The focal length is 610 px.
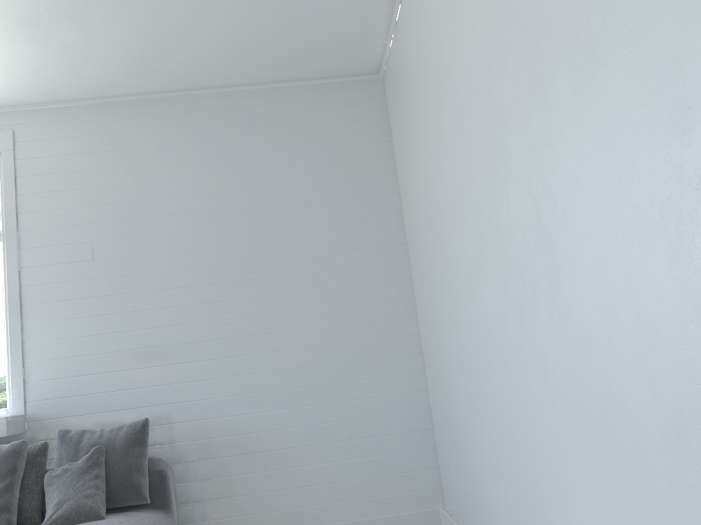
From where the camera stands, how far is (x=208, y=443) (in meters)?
4.60

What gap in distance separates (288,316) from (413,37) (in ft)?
7.41

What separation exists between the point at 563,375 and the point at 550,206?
601 millimetres

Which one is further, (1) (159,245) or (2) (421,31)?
(1) (159,245)

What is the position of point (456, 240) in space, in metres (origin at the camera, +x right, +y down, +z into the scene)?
(0.59, -0.19, 3.38)

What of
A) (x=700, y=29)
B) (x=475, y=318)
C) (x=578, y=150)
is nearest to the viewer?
(x=700, y=29)

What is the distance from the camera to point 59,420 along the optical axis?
15.0 feet

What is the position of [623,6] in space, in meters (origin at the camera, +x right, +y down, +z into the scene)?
(0.69, -0.67, 1.52)

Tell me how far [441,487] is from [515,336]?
2435mm

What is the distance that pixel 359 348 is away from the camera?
4791 millimetres

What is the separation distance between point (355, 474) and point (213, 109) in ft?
10.3

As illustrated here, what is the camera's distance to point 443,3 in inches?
122

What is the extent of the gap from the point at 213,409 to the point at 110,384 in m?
0.81

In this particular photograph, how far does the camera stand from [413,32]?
383 centimetres

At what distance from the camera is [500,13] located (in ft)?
7.71

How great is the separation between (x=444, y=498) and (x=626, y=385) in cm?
316

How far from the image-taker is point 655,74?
142 centimetres

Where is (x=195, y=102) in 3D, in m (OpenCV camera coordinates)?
(-1.29, -1.42, 5.03)

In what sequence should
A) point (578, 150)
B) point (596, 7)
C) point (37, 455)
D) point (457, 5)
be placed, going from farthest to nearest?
point (37, 455)
point (457, 5)
point (578, 150)
point (596, 7)

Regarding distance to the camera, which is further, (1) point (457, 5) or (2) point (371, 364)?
(2) point (371, 364)

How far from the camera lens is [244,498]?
4560 millimetres

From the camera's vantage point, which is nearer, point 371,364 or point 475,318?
point 475,318

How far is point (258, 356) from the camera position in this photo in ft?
15.5
